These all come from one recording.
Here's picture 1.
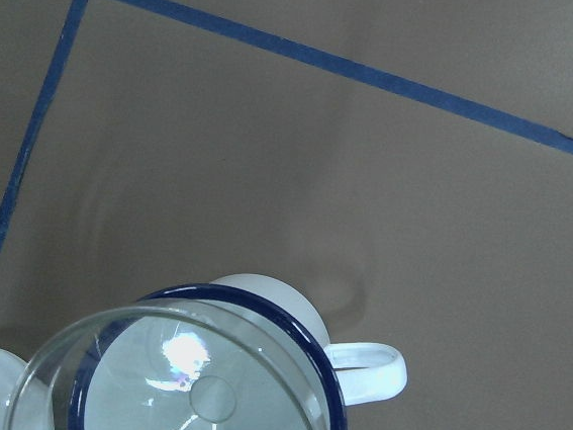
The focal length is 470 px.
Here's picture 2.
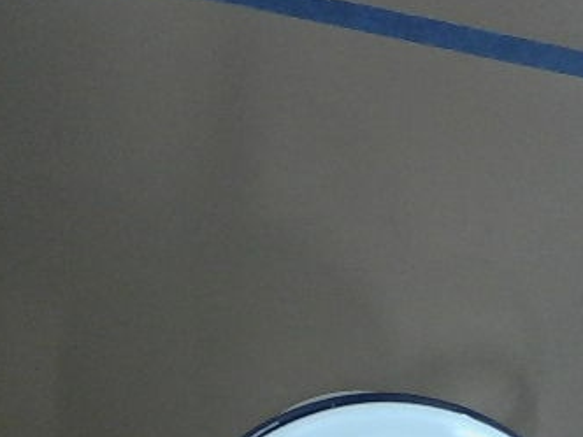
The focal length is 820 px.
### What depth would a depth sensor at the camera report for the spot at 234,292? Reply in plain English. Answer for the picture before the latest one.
Looking through the camera, the spot at 234,292 is about 0.185 meters away.

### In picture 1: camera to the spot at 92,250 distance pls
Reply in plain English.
From the lens, the spot at 92,250 is about 0.289 meters away.

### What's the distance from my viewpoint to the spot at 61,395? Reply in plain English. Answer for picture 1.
The picture puts the spot at 61,395 at a depth of 0.196 meters.

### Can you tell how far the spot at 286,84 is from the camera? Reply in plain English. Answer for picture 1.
Looking through the camera, the spot at 286,84 is about 0.277 meters away.

